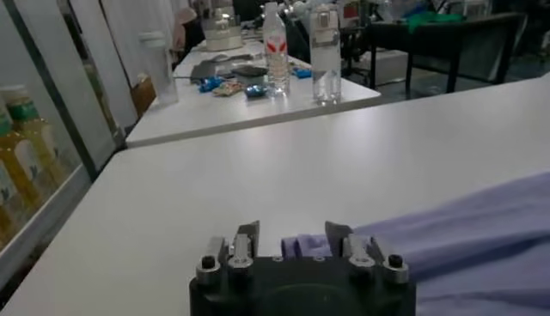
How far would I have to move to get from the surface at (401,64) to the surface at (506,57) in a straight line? The distance separating the surface at (401,64) and the surface at (506,57) is roughly 204.5 cm.
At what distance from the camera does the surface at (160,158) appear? The camera sees the surface at (160,158) at a depth of 49.1 cm.
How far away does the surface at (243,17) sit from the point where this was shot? The surface at (243,17) appears at a camera distance of 403.5 cm.
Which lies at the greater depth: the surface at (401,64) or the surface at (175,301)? Checking the surface at (401,64) against the surface at (175,301), the farther from the camera turns out to be the surface at (401,64).
